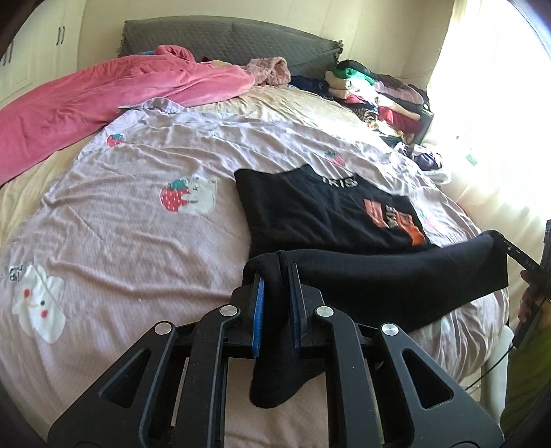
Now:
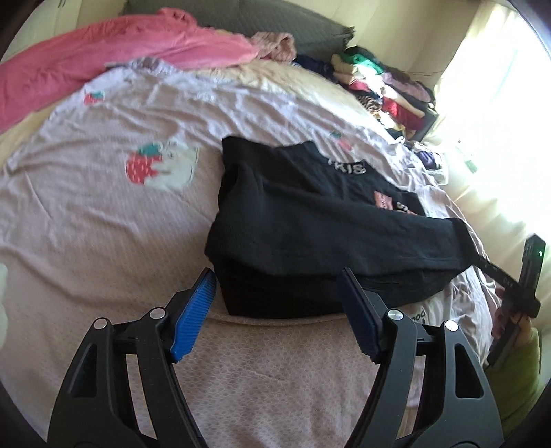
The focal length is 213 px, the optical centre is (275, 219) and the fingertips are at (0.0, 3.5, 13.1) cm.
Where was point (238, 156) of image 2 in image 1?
[248, 186]
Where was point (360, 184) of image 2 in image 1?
[351, 195]
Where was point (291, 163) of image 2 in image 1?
[290, 186]
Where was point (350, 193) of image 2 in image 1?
[342, 204]
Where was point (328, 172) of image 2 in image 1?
[321, 189]
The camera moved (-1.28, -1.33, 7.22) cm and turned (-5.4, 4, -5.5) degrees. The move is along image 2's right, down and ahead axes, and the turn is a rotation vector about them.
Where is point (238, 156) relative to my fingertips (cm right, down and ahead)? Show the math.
Same point in image 1: (248, 186)
Lens distortion: small
With the camera's turn undone = (248, 186) rotated by (5.4, -4, 5.5) degrees = (236, 161)
Disparity in y = 161 - 156 = 5 px, too small to triangulate
Depth by eye ≈ 23.9 cm
Right of the camera ≈ -4.2 cm
Down from the camera ≈ -7.4 cm
From the fingertips = (right, down, depth) - fingertips = (-4.2, -7.4, 23.9) - (0.0, 3.5, 13.1) = (-4.2, -10.9, 10.8) cm
If I closed now, would that point be between the fingertips? no
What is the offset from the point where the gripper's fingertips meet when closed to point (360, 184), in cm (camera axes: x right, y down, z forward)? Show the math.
Same point in image 1: (351, 195)
Lens distortion: small
With the camera's turn undone = (351, 195) rotated by (5.4, -4, 5.5) degrees = (338, 182)
Disparity in x = 338 - 360 = -22 px
Pixels from centre = 338 - 275 = 63 px
Depth = (focal length · move right - pixels from centre · move ahead) / disparity = (213 · (-1.28) - 63 · 7.22) / (-22) = (-272.64 - 454.86) / (-22) = -727.5 / (-22) = 33.1 cm
Right of the camera ≈ 14.2 cm
Down from the camera ≈ -5.9 cm
From the fingertips = (right, down, depth) - fingertips = (14.2, -5.9, 33.1) - (0.0, 3.5, 13.1) = (14.2, -9.4, 20.0) cm
If I closed now, would that point be between the fingertips? no
